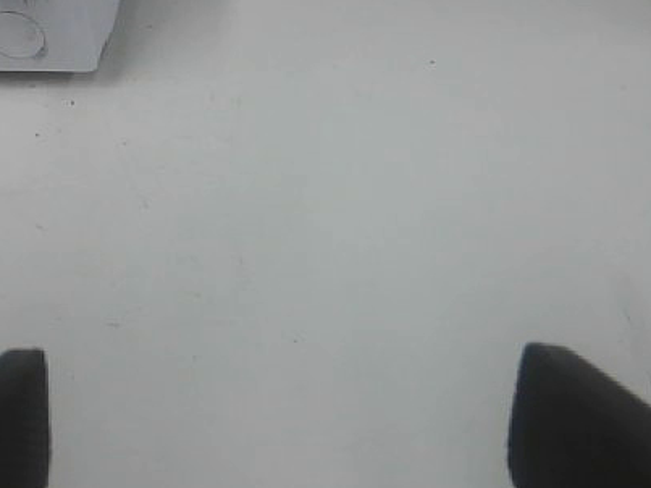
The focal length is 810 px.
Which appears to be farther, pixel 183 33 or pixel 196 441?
pixel 183 33

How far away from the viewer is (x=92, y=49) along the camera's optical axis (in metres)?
0.493

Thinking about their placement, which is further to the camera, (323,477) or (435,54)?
(435,54)

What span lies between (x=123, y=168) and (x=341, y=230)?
13.7 cm

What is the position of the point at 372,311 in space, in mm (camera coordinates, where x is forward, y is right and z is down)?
(426, 24, 35)

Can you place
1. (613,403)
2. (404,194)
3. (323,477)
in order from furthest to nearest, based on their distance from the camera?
(404,194) > (323,477) > (613,403)

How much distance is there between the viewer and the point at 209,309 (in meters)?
0.421

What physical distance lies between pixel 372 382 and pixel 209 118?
207 millimetres

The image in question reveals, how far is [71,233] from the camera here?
0.447 m

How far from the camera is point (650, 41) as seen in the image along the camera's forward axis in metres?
0.578

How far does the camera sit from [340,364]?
40.6cm

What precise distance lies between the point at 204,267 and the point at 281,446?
0.360ft

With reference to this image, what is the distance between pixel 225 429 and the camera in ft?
1.251

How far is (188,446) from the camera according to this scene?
0.376 metres

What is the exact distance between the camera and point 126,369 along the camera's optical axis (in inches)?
15.67

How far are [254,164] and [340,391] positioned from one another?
15.8cm

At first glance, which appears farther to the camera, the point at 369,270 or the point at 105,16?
the point at 105,16

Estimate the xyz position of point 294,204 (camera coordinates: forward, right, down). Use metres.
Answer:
(0.468, -0.018, -0.023)

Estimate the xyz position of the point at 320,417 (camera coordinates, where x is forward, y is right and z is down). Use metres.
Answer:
(0.388, -0.003, 0.082)

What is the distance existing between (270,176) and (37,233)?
0.137m

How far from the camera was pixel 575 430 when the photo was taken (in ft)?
0.338

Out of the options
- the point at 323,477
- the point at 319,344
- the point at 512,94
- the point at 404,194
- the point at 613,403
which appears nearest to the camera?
the point at 613,403

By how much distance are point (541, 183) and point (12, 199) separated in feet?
1.023
